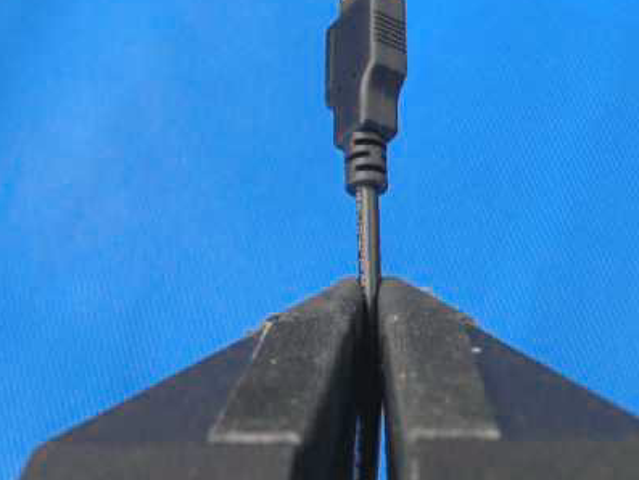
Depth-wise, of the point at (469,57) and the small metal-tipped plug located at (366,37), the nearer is the small metal-tipped plug located at (366,37).
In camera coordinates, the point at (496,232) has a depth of 263 mm.
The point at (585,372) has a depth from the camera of 246 mm.
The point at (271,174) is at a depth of 273 mm.
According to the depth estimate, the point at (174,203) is 269 mm from the camera.
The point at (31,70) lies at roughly 289 mm from the camera.
